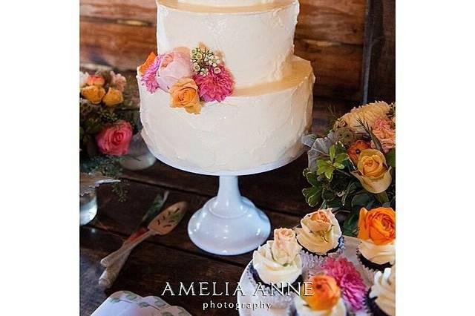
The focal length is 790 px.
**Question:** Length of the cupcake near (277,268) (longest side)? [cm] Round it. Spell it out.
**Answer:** Ten centimetres.

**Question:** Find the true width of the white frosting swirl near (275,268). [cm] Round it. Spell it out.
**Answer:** Seven centimetres.

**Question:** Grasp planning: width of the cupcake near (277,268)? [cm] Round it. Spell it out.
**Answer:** Seven centimetres.

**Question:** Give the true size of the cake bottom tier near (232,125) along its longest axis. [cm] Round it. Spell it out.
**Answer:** Twenty-five centimetres.

